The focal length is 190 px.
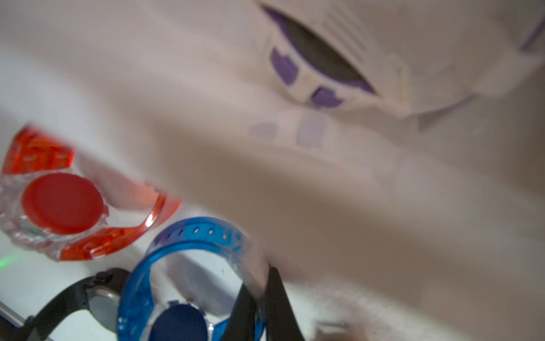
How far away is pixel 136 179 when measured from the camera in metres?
0.102

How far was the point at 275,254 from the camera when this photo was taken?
0.318ft

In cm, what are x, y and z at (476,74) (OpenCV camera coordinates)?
(6.6, -2.8, 5.9)

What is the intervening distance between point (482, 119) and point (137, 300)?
0.162 m

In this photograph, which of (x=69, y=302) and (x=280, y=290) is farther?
(x=69, y=302)

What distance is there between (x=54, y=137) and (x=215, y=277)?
0.380 ft

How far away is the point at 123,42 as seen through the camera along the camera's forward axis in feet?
0.269

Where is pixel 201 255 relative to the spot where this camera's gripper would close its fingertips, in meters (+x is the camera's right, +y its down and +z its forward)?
(-0.036, -0.006, 0.012)

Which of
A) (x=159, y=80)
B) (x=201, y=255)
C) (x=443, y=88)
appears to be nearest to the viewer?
(x=443, y=88)

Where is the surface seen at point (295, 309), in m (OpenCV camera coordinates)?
(0.017, 0.071, 0.104)

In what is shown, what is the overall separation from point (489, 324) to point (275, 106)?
0.126 meters

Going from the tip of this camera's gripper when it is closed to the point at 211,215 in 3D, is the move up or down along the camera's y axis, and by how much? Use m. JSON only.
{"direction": "up", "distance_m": 0.029}

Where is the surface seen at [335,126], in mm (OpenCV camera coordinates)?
(27, -16, 74)

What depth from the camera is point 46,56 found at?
0.304 feet

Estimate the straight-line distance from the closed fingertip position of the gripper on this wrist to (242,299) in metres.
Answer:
0.026

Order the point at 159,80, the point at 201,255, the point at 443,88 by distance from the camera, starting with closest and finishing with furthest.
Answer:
the point at 443,88 < the point at 159,80 < the point at 201,255

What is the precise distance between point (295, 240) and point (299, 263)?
0.041ft

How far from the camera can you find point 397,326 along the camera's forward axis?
93 mm

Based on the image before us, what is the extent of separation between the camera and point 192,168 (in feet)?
0.304

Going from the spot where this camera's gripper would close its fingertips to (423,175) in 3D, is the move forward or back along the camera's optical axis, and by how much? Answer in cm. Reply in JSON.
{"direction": "back", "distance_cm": 2.4}

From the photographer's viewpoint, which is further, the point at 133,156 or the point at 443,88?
the point at 133,156

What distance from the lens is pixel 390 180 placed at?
0.075m

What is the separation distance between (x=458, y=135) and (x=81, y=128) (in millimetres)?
167

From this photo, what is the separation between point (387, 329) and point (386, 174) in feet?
0.250

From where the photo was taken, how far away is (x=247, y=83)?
76mm

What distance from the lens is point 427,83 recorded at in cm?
6.3
